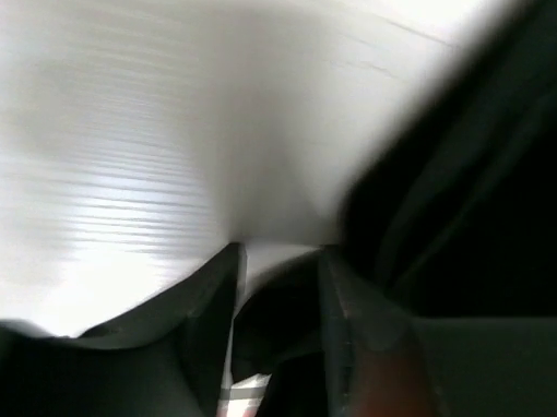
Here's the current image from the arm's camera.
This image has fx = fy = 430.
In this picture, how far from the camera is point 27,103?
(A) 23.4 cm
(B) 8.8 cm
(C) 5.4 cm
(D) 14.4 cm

(B)

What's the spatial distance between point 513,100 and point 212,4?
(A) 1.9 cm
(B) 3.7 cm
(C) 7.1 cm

(C)

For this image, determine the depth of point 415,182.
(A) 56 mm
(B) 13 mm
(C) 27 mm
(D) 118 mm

(D)

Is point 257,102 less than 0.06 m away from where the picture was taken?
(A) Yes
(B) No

(B)

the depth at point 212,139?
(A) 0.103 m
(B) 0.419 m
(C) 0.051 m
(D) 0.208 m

(A)

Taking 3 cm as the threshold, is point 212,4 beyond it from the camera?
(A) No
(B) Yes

(B)

